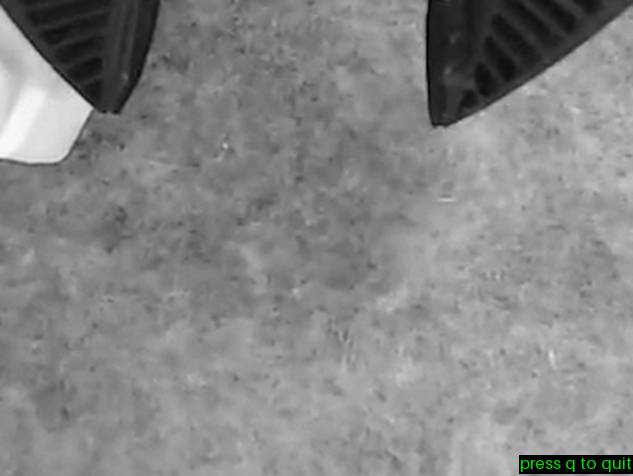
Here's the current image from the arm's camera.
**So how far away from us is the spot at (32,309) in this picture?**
14.6 cm

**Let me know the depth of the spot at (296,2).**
14.7 cm

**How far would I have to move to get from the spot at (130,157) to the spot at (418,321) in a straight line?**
5.7 cm

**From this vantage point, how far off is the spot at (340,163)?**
14.4 cm

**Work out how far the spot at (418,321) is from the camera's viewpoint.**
14.1 cm

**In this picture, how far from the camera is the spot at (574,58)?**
14.3 cm

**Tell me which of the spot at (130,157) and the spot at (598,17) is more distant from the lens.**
The spot at (130,157)

